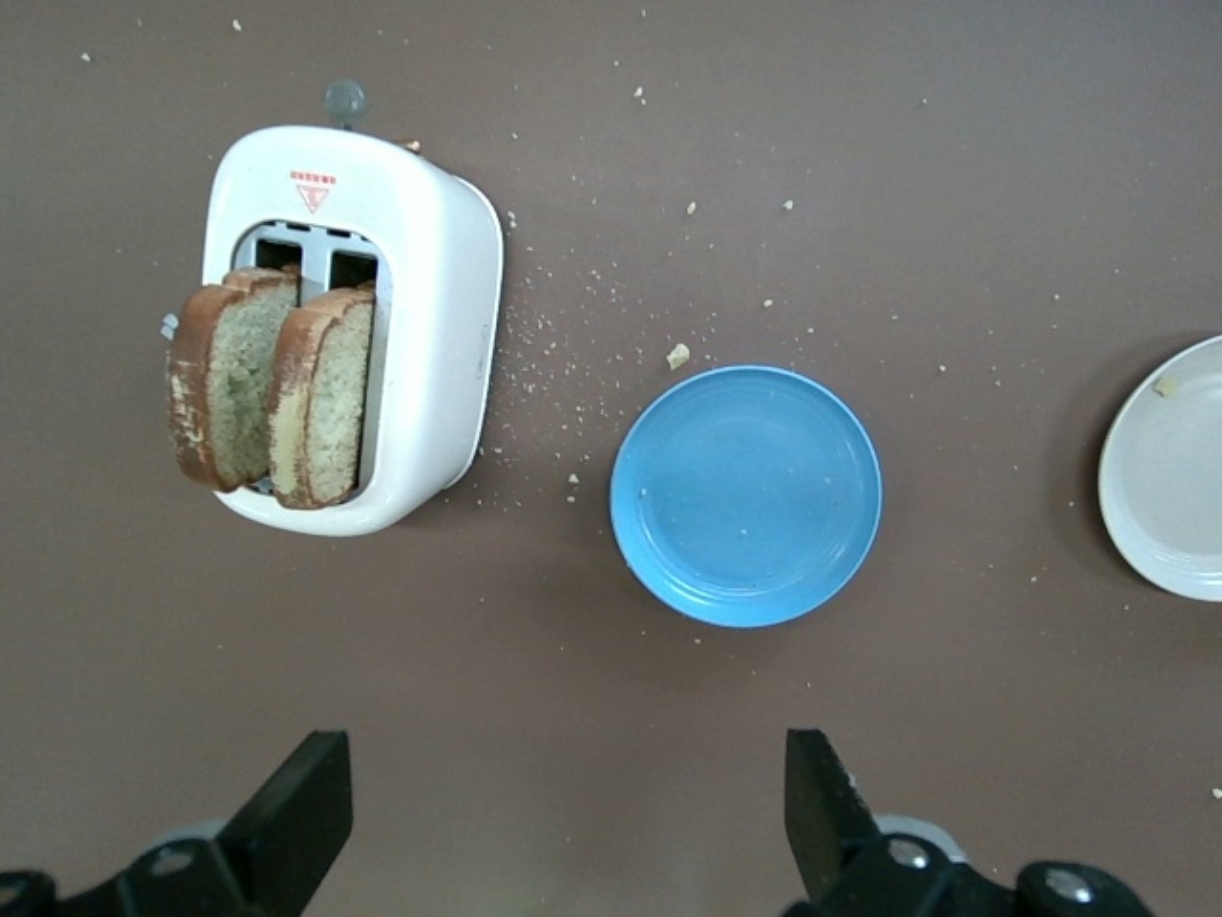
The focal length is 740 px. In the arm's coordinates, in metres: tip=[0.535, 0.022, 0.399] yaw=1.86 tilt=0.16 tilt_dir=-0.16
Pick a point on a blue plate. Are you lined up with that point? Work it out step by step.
Blue plate: pixel (749, 478)
Spot straight below the gripper: (639, 430)
Offset right in the picture ≈ 0.082 m
Offset up in the picture ≈ -0.040 m
Picture right, in the arm's axes = (cos(yaw), sin(yaw)) = (cos(1.86), sin(1.86)) = (-0.285, 0.958)
Picture up, in the arm's axes = (-sin(yaw), cos(yaw)) = (-0.958, -0.285)
Move = offset right × picture right + offset up × picture up = 0.082 × (-0.285, 0.958) + (-0.040) × (-0.958, -0.285) = (0.015, 0.090) m
New position = tip + move = (0.535, 0.022) + (0.015, 0.090) = (0.550, 0.112) m
Distance to move = √(0.015² + 0.090²) = 0.091 m
Lined up (within 0.02 m)? 0.091 ≥ 0.02, so no
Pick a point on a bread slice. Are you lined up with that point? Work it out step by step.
Bread slice: pixel (222, 348)
Spot straight below the gripper: (639, 430)
Offset right in the picture ≈ -0.185 m
Offset up in the picture ≈ 0.077 m
Picture right, in the arm's axes = (cos(yaw), sin(yaw)) = (cos(1.86), sin(1.86)) = (-0.285, 0.958)
Picture up, in the arm's axes = (-sin(yaw), cos(yaw)) = (-0.958, -0.285)
Move = offset right × picture right + offset up × picture up = -0.185 × (-0.285, 0.958) + 0.077 × (-0.958, -0.285) = (-0.021, -0.199) m
New position = tip + move = (0.535, 0.022) + (-0.021, -0.199) = (0.514, -0.177) m
Distance to move = √((-0.021)² + (-0.199)²) = 0.200 m
Lined up (within 0.02 m)? 0.200 ≥ 0.02, so no
